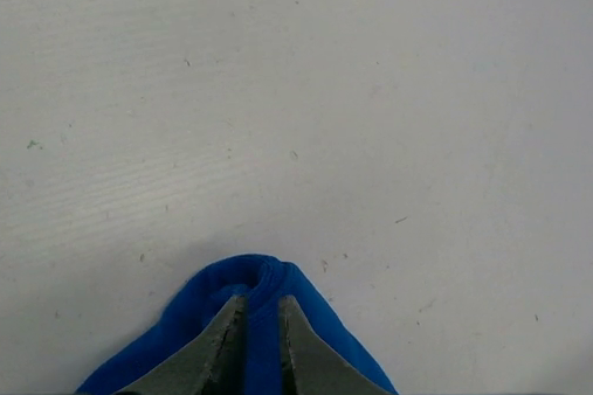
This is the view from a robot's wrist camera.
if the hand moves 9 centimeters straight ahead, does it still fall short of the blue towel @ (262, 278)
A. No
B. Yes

A

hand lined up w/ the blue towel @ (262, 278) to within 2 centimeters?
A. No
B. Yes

A

